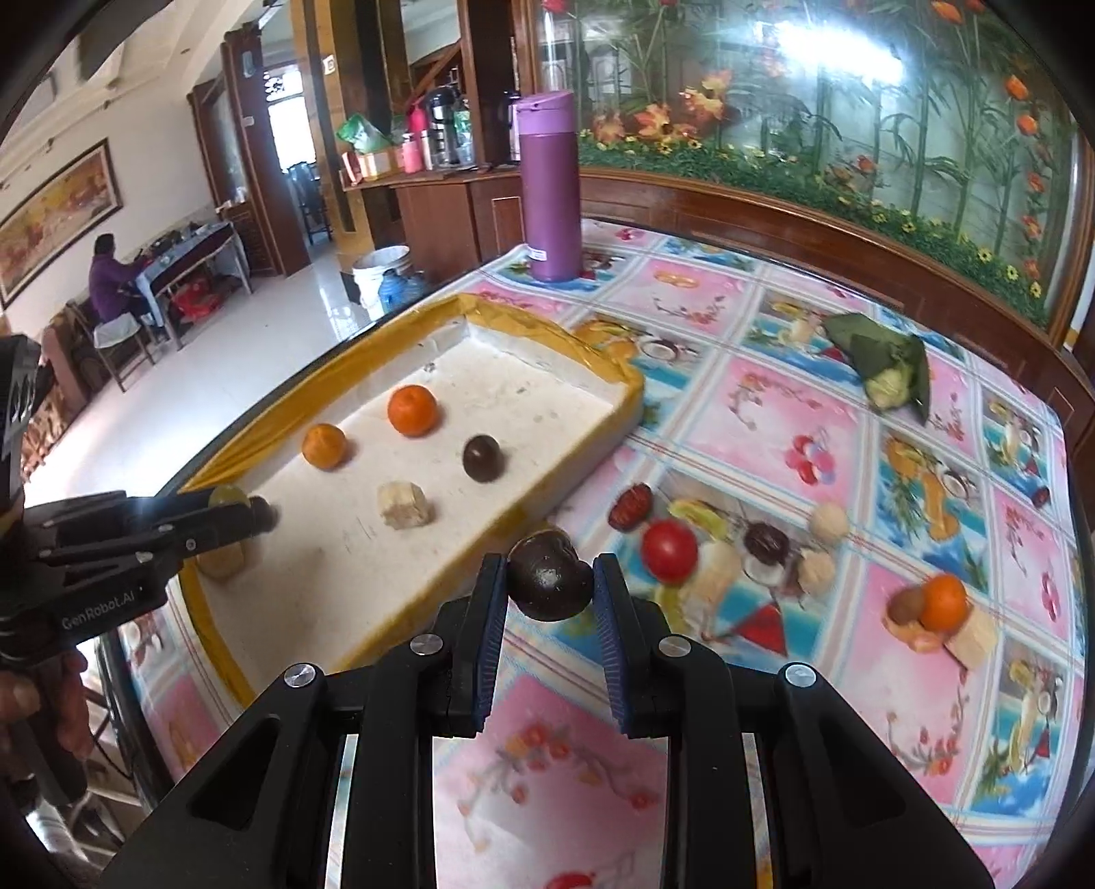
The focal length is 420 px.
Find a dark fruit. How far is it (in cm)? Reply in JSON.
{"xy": [549, 576], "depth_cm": 11.4}
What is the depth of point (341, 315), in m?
2.169
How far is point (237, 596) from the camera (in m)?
0.202
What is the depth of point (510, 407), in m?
0.297
